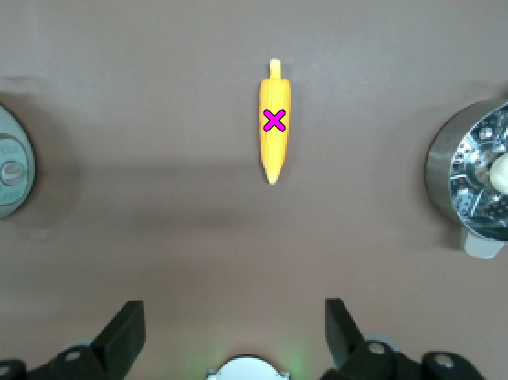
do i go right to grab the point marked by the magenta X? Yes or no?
Yes

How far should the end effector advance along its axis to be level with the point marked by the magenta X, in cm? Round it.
35 cm

